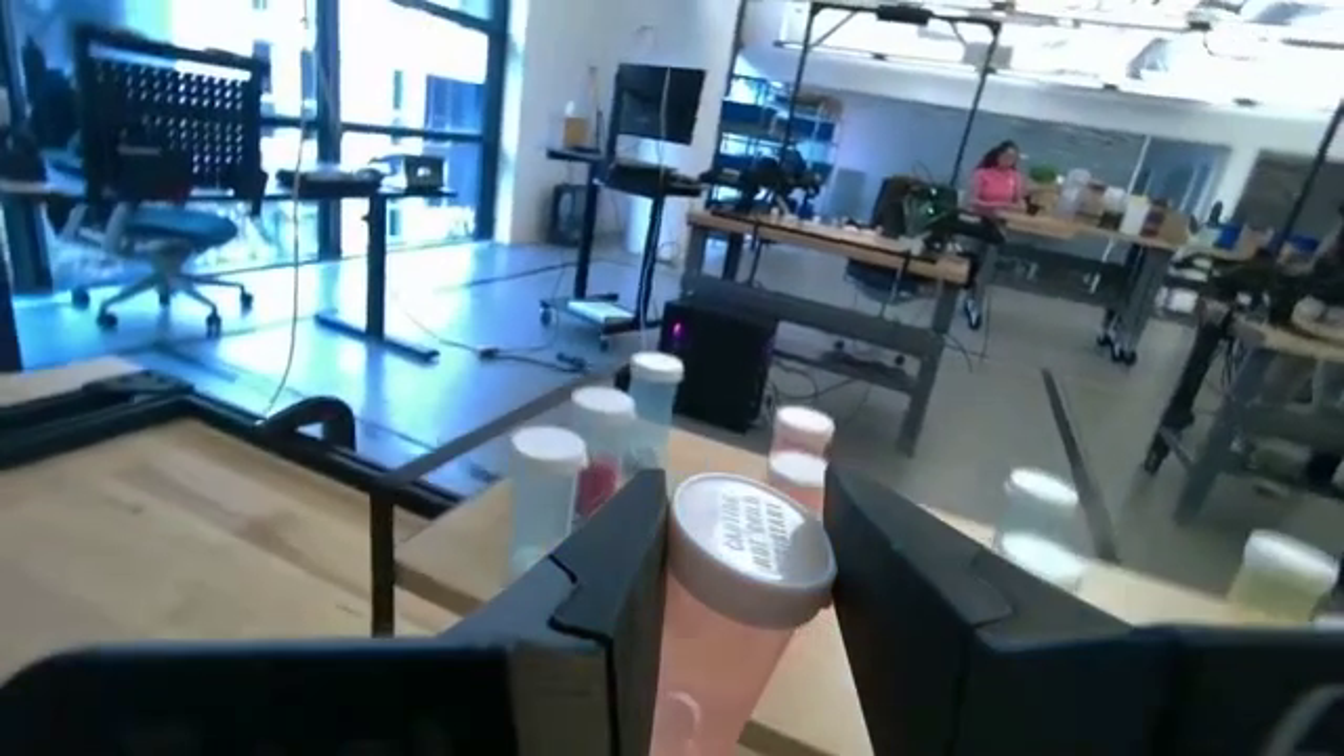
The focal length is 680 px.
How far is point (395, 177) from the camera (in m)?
2.901
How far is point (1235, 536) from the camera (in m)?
2.743
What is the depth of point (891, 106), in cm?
443.0
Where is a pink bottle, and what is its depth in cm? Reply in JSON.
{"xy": [748, 547], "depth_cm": 9.2}
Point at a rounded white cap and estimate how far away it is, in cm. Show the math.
Position in the image: (656, 368)
Edges: (631, 367), (683, 367)
Size in pixels = 683 − 631 = 52 px
Real size ≈ 2.7 cm
Distance from the camera = focal length × real size / size in pixels = 680 × 2.7 / 52 = 35.3 cm
